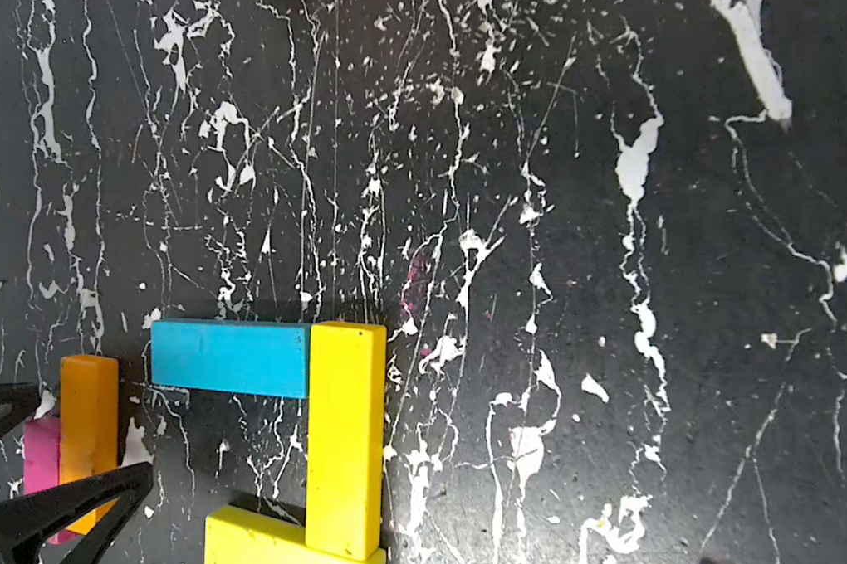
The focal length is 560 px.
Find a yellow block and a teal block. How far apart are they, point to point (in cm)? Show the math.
Yellow block: pixel (263, 561), depth ≈ 25.1 cm
Teal block: pixel (236, 357), depth ≈ 25.4 cm
Difference across the image ≈ 8.6 cm
Depth difference = 25.4 − 25.1 = 0.3 cm
Distance = √(difference across the image² + depth difference²) = √(8.6² + 0.3²) = 8.6 cm
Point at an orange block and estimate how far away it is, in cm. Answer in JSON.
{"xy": [86, 371], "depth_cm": 29.2}
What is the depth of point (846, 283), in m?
0.179
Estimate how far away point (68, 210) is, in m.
0.317
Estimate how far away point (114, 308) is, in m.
0.304
